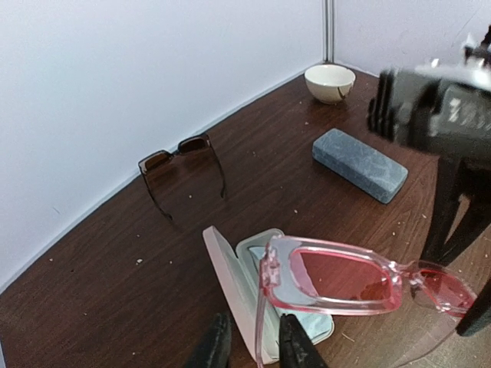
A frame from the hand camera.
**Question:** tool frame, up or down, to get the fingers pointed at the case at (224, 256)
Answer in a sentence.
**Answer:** Shift down.

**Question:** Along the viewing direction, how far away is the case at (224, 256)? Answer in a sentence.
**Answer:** It's about 26.8 cm away.

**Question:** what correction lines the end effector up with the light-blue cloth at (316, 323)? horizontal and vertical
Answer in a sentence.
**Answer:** Move 7.2 cm right and 16.2 cm down.

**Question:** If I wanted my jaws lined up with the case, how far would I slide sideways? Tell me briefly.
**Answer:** Looks like 3.2 cm left.

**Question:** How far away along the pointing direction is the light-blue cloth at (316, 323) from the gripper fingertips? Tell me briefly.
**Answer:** About 11.7 cm along the axis.

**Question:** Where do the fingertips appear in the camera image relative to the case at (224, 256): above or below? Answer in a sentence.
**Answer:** In the camera image, the fingertips are below the case at (224, 256).

